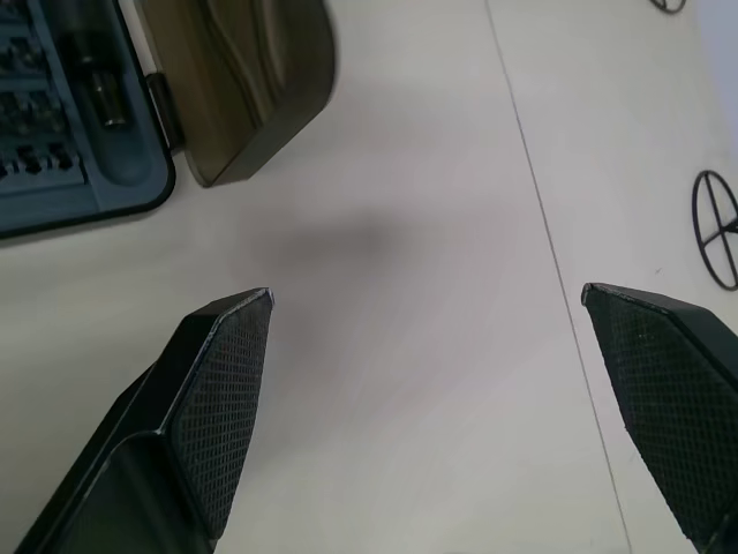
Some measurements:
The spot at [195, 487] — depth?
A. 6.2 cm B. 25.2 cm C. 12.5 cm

A

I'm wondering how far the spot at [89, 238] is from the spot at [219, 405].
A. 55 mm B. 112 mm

B

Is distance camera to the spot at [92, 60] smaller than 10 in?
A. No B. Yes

B

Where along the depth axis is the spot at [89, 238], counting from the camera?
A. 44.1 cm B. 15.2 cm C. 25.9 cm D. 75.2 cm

B

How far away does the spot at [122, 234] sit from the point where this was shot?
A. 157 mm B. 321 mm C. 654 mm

A

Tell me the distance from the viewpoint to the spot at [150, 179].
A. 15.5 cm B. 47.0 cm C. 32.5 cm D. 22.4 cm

A

